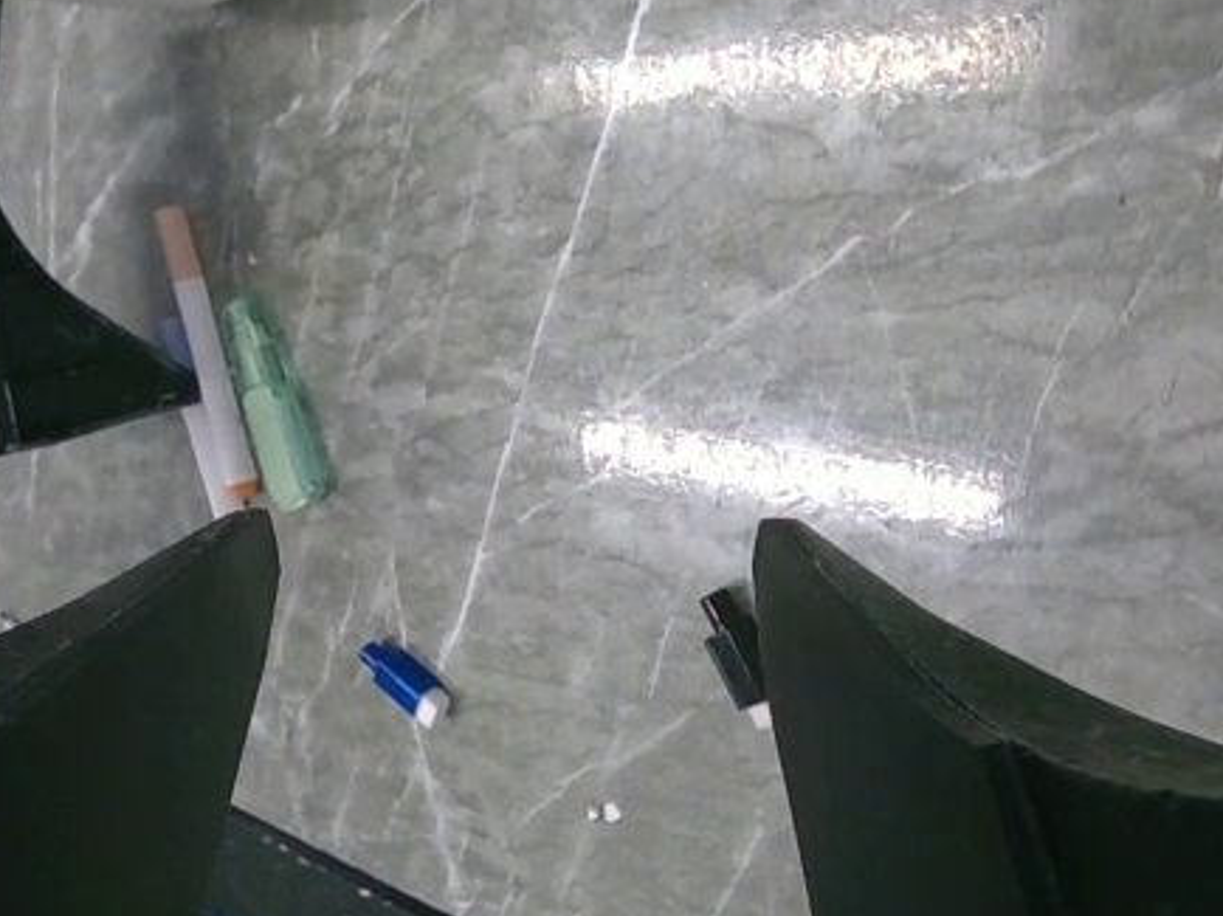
- Hey, how wide's the green highlighter near (274, 393)? I need it in centimeters.
- The physical width of the green highlighter near (274, 393) comes out to 2.6 cm.
- The green highlighter near (274, 393) length? I need it in centimeters.
- Based on the photo, the length of the green highlighter near (274, 393) is estimated at 8.5 cm.
